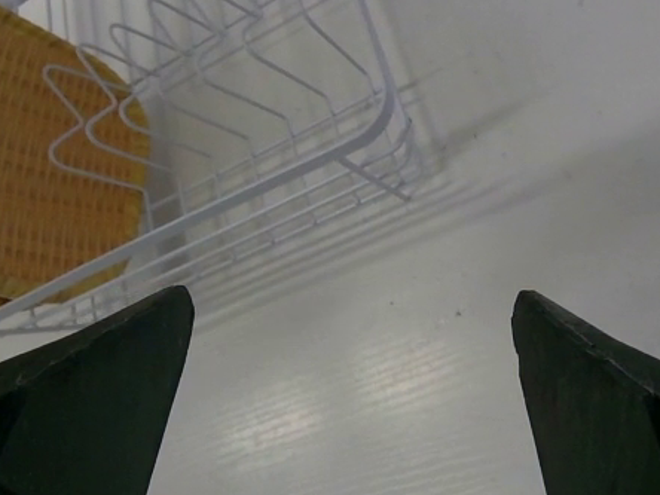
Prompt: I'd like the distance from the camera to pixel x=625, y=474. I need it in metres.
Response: 0.082 m.

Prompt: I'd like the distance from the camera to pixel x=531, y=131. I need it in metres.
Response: 0.322 m.

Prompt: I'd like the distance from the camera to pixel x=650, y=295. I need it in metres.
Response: 0.277 m.

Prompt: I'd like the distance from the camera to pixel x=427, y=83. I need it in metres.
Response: 0.359 m.

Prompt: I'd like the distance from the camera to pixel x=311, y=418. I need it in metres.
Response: 0.346 m.

